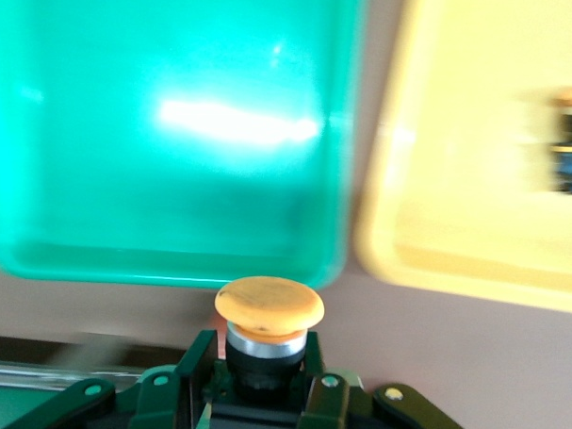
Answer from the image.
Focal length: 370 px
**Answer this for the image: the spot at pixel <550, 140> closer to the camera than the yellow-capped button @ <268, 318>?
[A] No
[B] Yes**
[A]

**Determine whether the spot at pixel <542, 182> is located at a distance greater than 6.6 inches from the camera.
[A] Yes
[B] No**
[A]

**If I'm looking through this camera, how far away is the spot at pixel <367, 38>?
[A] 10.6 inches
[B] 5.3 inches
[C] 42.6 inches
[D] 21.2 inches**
[A]

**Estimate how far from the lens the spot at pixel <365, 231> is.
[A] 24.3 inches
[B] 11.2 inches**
[B]

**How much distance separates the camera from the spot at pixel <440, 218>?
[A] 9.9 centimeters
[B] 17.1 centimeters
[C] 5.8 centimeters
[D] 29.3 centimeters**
[D]

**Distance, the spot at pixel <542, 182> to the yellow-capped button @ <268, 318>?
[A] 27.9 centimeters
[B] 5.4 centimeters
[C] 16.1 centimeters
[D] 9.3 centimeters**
[A]

